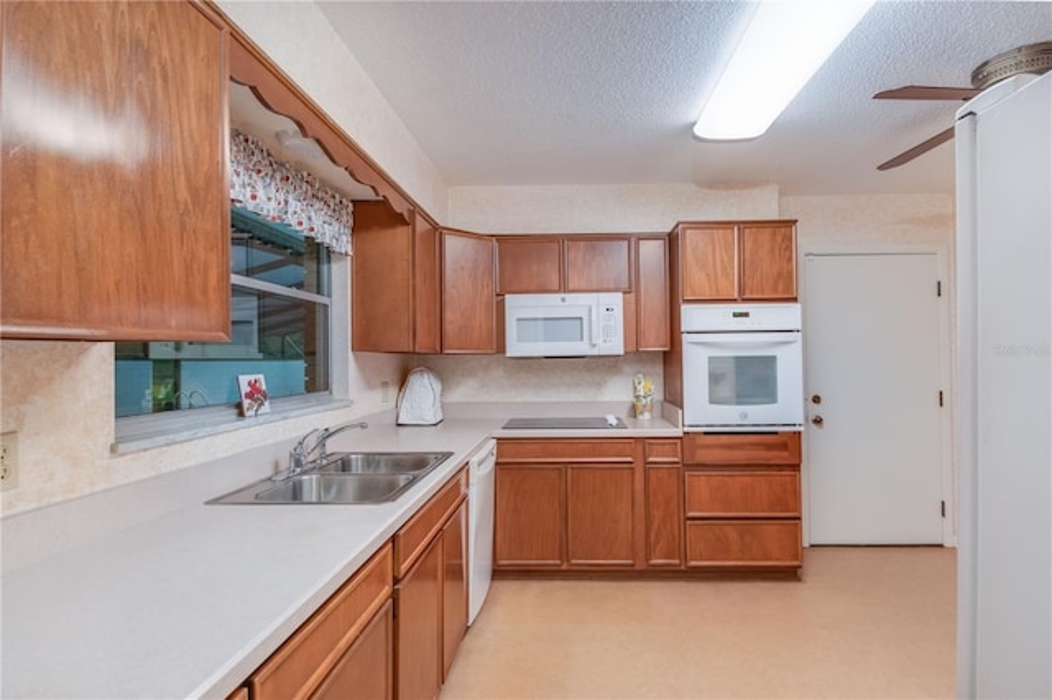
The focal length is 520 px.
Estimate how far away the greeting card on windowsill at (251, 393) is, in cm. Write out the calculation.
Edges: (253, 373), (253, 416)
Actual size ≈ 15.6 cm
Size in the image = 416 − 373 = 43 px
Depth = focal length × actual size ÷ size in the image = 520 × 15.6 ÷ 43 = 188.7 cm
